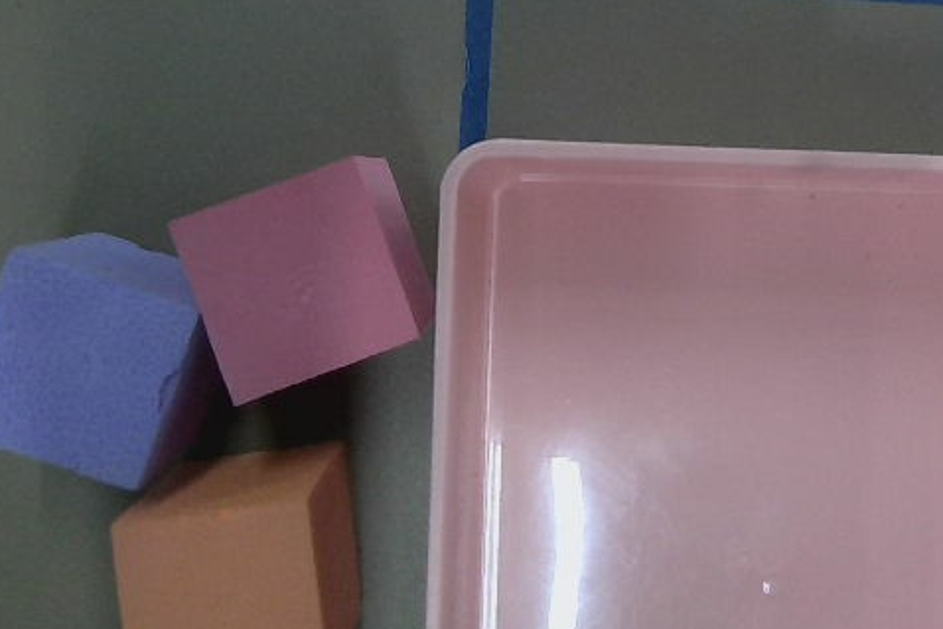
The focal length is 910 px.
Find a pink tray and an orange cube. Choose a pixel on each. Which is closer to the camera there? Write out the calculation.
Pink tray: pixel (776, 403), depth: about 34.9 cm
Orange cube: pixel (237, 551), depth: about 28.0 cm
Compare the depths: 28.0 < 34.9
Closer to the camera: orange cube
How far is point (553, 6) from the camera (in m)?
0.342
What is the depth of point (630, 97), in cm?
34.5
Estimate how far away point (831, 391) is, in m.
0.350
